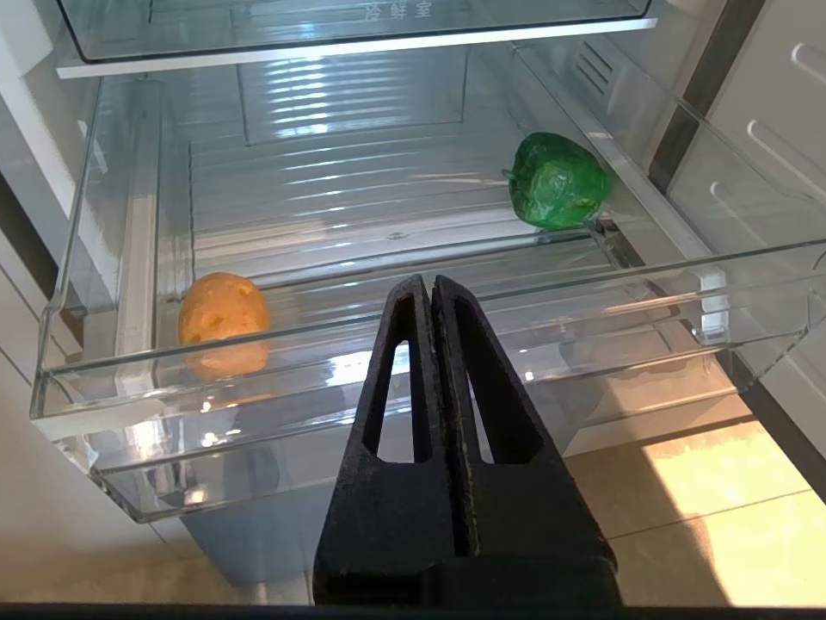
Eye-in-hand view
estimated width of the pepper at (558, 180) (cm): 8.7
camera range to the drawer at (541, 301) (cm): 29.4
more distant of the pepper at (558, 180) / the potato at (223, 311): pepper
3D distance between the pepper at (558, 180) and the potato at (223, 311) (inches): 11.4
